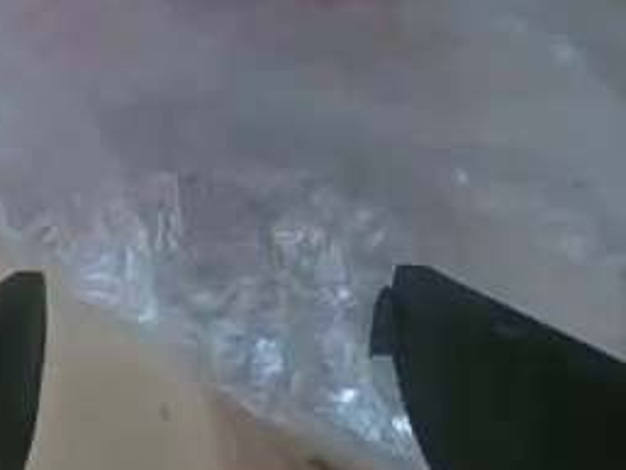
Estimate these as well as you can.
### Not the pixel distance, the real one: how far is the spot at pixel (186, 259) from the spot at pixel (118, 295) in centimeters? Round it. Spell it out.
two centimetres

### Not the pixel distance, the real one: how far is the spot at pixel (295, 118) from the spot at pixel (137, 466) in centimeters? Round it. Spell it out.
nine centimetres

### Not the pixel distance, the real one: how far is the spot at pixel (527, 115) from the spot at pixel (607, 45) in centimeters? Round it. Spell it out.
three centimetres

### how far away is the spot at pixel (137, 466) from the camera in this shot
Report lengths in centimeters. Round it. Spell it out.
seventeen centimetres

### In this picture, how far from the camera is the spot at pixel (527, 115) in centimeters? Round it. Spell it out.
twenty-one centimetres

